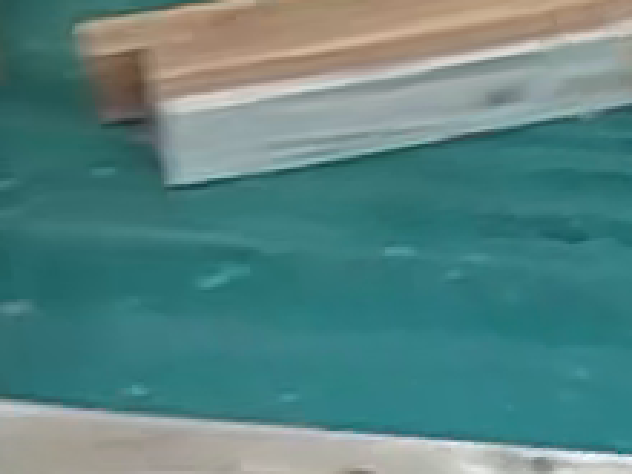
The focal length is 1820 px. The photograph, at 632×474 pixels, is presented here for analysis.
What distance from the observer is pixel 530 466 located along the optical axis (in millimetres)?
744

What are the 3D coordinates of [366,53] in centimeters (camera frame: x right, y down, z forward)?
(2.3, -8.3, 82.2)

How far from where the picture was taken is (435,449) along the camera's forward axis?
0.749 m

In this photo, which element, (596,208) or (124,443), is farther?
(596,208)

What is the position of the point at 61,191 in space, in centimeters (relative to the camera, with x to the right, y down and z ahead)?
(-11.6, -2.1, 84.6)

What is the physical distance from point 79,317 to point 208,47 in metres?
0.134

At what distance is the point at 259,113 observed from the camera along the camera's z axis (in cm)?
81.8

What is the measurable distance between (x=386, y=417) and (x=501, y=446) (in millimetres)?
59

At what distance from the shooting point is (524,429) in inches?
30.11

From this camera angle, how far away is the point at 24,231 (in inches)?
32.92

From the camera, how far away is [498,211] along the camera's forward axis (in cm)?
84.0

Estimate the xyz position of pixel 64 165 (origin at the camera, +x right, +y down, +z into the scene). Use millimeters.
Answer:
(-115, -33, 852)

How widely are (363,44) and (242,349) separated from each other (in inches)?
5.79

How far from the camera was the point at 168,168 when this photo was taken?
843mm

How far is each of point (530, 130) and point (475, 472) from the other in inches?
7.51

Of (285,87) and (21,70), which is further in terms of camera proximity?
(21,70)

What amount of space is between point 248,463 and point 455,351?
0.114 m

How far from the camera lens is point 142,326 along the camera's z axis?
81.0cm

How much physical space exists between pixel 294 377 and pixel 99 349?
86 millimetres

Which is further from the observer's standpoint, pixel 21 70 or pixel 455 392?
pixel 21 70

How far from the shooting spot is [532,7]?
830 millimetres
